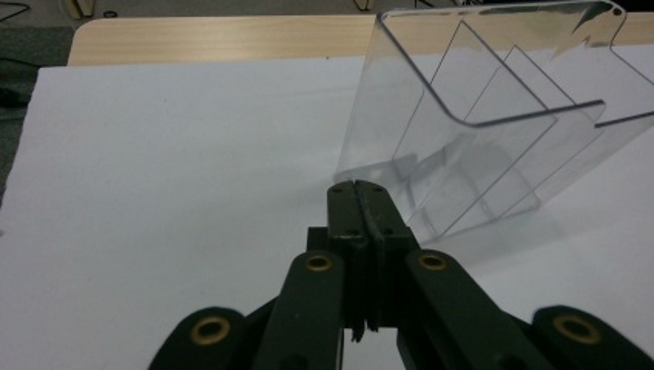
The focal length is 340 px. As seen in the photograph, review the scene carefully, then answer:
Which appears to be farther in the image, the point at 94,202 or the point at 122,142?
the point at 122,142

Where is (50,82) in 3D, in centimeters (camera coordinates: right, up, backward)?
(-17.7, 6.6, -21.2)

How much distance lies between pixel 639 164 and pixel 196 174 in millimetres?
320

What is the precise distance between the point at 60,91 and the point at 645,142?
432mm

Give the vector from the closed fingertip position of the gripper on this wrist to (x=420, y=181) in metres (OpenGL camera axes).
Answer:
(0.029, 0.009, -0.026)

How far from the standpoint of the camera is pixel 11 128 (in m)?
0.951

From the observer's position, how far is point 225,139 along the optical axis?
209 millimetres

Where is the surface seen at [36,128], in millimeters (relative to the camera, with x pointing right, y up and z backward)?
(-168, 33, -192)

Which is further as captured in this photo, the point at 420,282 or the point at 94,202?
the point at 94,202

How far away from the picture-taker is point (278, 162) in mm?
205

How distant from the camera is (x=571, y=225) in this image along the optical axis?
0.692 ft

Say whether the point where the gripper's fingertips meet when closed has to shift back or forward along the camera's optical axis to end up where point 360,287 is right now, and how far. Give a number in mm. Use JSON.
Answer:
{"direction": "back", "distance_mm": 36}

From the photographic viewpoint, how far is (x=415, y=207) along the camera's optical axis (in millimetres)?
151

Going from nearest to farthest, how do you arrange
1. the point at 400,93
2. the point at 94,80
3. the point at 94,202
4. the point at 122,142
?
the point at 400,93, the point at 94,202, the point at 122,142, the point at 94,80

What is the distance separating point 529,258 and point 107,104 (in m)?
0.273

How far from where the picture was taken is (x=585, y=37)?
0.188 meters

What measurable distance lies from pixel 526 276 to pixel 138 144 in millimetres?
236

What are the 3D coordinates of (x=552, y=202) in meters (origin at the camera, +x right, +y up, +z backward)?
(0.149, -0.011, -0.219)

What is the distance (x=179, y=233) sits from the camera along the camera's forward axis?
0.556ft

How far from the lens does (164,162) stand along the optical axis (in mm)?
192

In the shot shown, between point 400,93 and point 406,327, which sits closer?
point 406,327

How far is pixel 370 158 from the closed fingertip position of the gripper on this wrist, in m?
0.066

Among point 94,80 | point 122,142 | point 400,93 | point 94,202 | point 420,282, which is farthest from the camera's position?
point 94,80

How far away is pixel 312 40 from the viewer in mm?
318

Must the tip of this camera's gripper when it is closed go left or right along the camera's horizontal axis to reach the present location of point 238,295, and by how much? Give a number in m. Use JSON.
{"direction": "left", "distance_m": 0.051}

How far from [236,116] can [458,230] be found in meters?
0.156

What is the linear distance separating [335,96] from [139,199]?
0.479 feet
